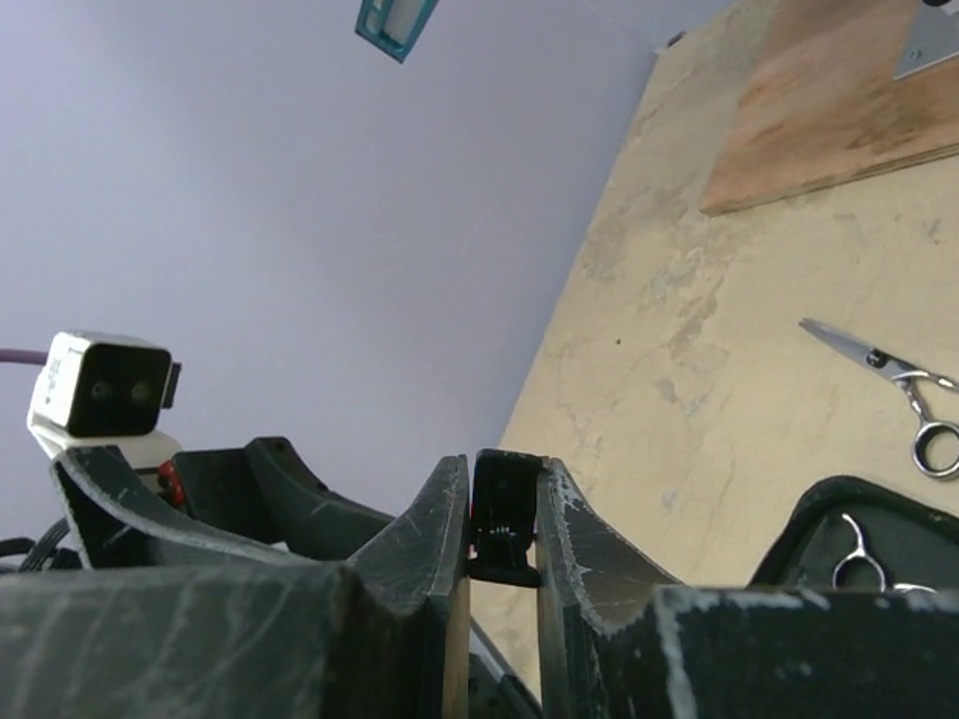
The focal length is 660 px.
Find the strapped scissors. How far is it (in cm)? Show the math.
Position in the image: (877, 361)
Edge pixels: (918, 468), (943, 375)
Apparent size = √((943 - 918)² + (468 - 375)²) = 96 px
True size ≈ 4.6 cm
Distance from the camera = focal length × true size / apparent size = 660 × 4.6 / 96 = 31.6 cm
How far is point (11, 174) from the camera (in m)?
0.623
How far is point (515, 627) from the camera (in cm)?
57.5
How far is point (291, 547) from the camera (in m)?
0.296
